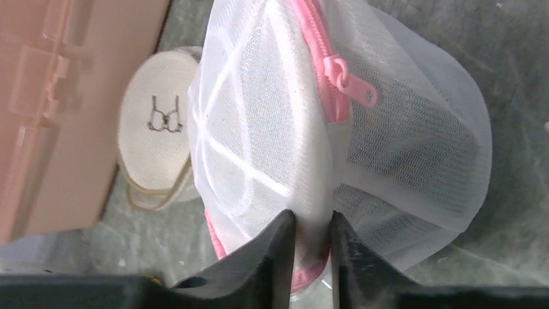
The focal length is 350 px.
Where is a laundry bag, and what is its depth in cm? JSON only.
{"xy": [339, 126], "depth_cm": 12.9}
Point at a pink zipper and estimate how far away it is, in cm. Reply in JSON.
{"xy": [341, 86], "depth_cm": 12.4}
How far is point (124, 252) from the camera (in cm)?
46.1
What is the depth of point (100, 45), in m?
0.38
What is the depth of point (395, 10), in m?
0.26
